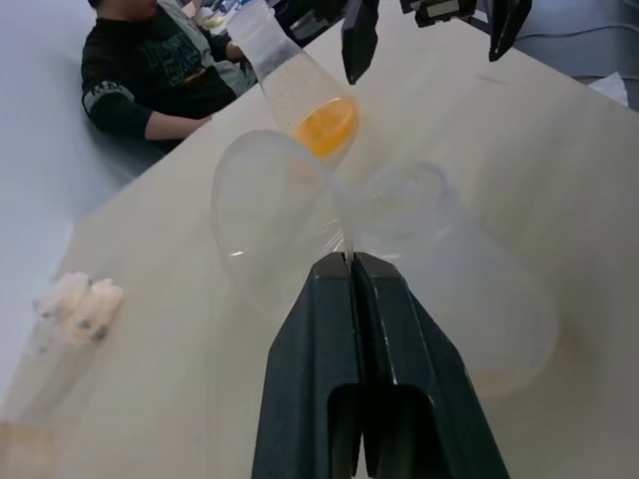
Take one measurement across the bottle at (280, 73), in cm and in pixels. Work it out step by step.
True size: about 17.6 cm
Opposite edges: (230, 19), (347, 146)
Size in the image = sqrt((347 - 230)^2 + (146 - 19)^2) = 173 px
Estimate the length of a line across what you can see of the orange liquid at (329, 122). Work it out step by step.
True size: about 5.4 cm
Opposite edges: (315, 108), (346, 140)
Size in the image = sqrt((346 - 315)^2 + (140 - 108)^2) = 45 px
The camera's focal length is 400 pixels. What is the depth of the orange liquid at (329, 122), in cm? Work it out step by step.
Distance from the camera = focal length * true size / size in the image = 400 * 5.4 / 45 = 48.0 cm
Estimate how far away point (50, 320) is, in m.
0.476
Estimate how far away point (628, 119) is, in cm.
27.5
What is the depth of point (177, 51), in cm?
109.2
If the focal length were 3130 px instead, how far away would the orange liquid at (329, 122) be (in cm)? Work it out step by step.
Distance from the camera = focal length * true size / size in the image = 3130 * 5.4 / 45 = 375.6 cm
